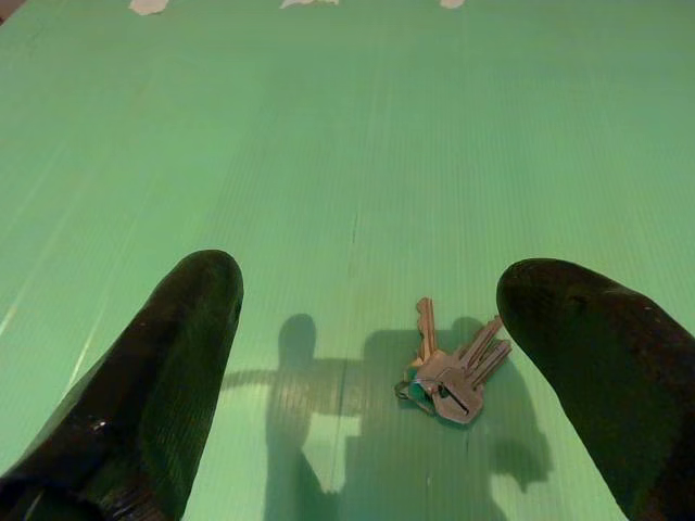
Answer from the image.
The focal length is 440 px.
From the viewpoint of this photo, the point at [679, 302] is 177 millimetres away.
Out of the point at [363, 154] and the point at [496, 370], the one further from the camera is the point at [363, 154].
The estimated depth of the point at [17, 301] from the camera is 201 millimetres.
